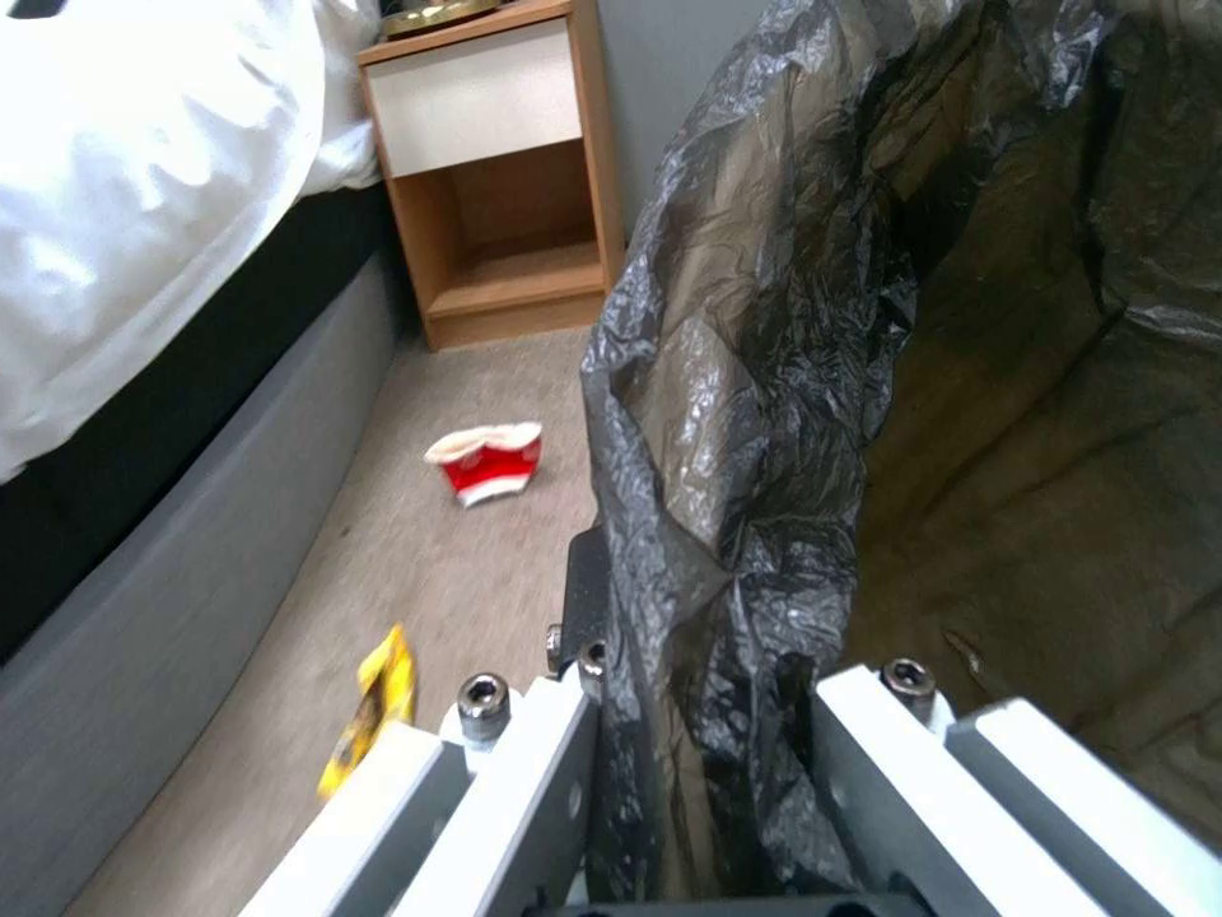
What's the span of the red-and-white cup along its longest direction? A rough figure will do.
135 millimetres
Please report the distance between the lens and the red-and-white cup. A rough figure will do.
883 millimetres
